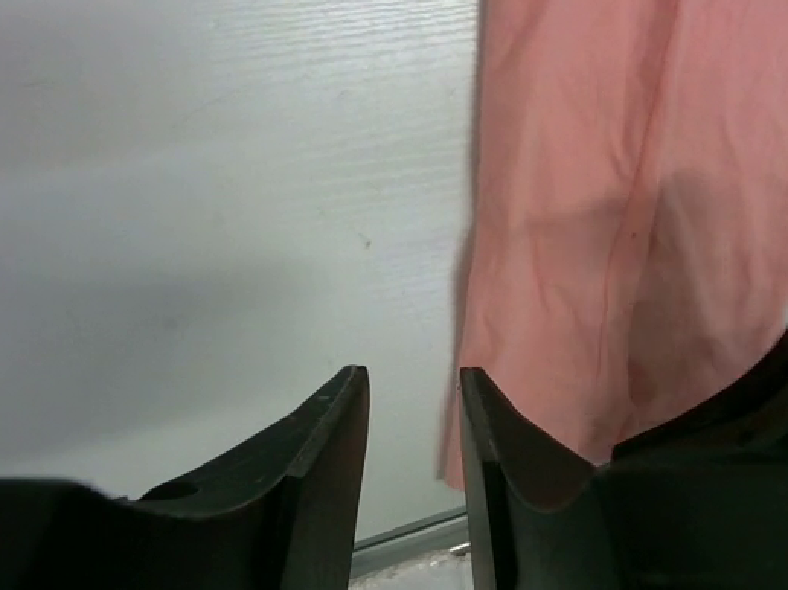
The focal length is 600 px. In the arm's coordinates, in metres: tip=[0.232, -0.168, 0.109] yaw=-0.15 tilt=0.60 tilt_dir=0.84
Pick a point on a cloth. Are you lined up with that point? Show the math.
Cloth: pixel (669, 80)
Where the gripper would land if it went straight down: (324, 254)
Gap right in the picture ≈ 0.160 m
Gap up in the picture ≈ 0.068 m
Picture right, in the arm's axes = (cos(yaw), sin(yaw)) = (cos(-0.15), sin(-0.15)) = (0.989, -0.149)
Picture up, in the arm's axes = (-sin(yaw), cos(yaw)) = (0.149, 0.989)
Move = gap right · picture right + gap up · picture up = 0.160 · (0.989, -0.149) + 0.068 · (0.149, 0.989) = (0.168, 0.043) m
Target = tip + move = (0.232, -0.168) + (0.168, 0.043) = (0.400, -0.125) m
Length of the move = √(0.168² + 0.043²) = 0.173 m
Lined up (within 0.02 m)? 0.173 ≥ 0.02, so no
